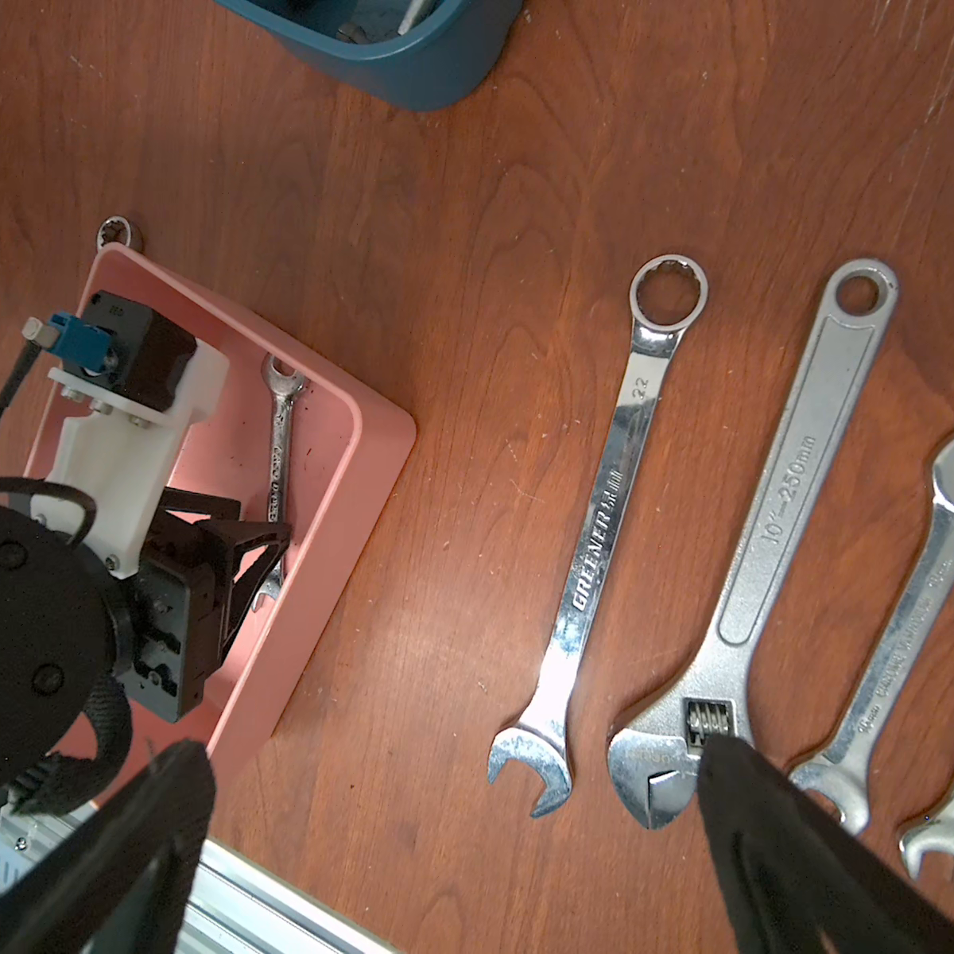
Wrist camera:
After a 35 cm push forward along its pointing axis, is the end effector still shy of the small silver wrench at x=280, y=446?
No.
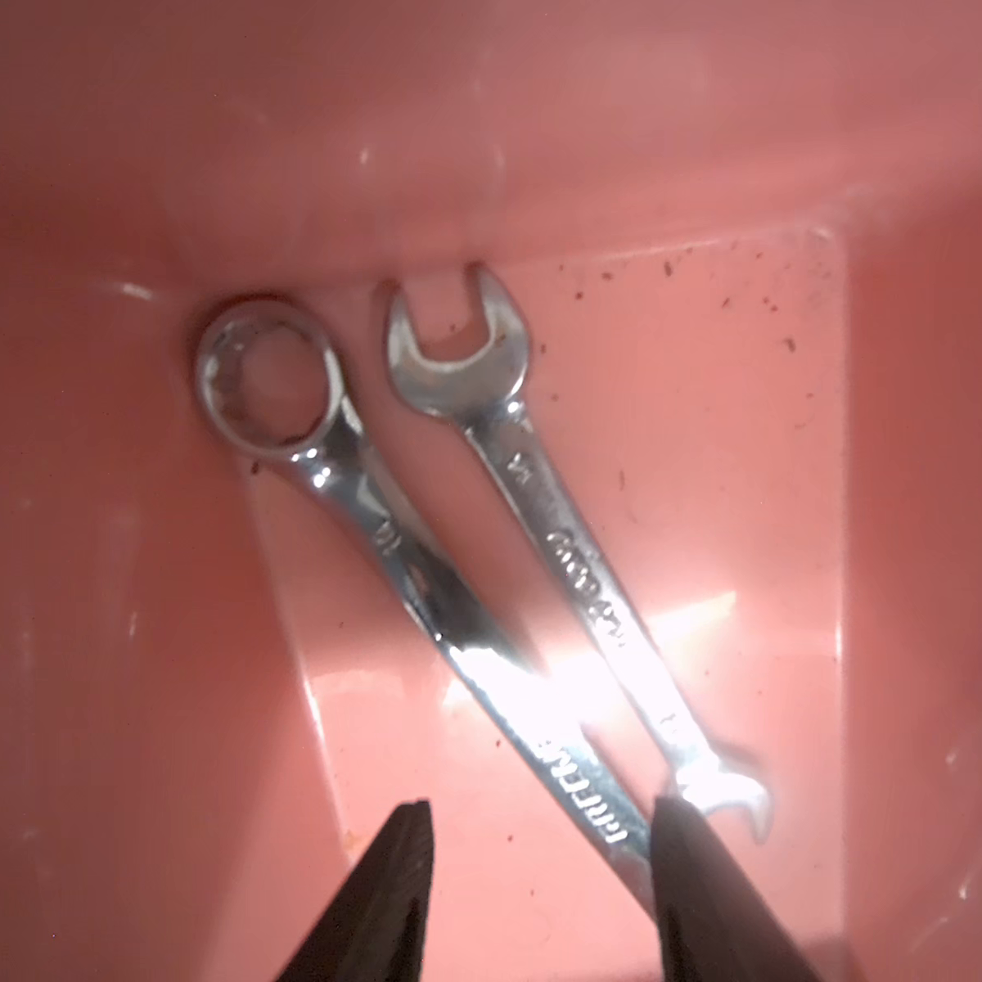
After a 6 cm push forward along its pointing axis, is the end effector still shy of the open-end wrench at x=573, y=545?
No.
